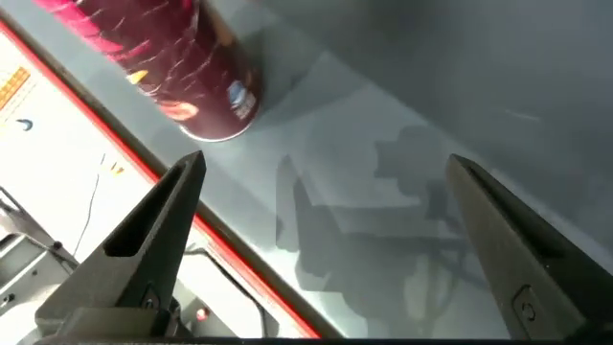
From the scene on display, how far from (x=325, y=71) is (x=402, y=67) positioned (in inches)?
2.30

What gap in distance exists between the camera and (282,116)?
0.770 ft

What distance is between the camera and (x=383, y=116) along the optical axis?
0.23 metres

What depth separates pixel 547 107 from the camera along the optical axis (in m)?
0.22

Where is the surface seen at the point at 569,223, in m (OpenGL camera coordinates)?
(0.170, -0.034, -0.199)

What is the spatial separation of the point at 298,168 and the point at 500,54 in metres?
0.17

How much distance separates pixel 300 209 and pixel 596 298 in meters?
0.16

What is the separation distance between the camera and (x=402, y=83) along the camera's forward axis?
231mm

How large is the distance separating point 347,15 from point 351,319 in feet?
0.74

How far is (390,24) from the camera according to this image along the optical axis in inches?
9.60

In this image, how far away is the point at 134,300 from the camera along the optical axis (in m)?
0.07

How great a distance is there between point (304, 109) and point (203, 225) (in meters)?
0.11

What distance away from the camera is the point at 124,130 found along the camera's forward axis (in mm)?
237

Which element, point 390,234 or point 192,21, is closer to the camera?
point 192,21

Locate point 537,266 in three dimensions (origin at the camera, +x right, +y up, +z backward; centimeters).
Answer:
(5.6, -2.3, -7.4)

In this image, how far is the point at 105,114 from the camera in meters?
0.24

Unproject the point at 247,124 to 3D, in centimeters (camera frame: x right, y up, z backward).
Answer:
(-4.2, 3.5, -23.1)

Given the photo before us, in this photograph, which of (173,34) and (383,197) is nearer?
(173,34)

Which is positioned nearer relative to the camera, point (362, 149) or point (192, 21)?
point (192, 21)

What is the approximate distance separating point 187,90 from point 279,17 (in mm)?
130

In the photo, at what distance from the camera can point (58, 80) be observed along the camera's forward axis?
0.831ft
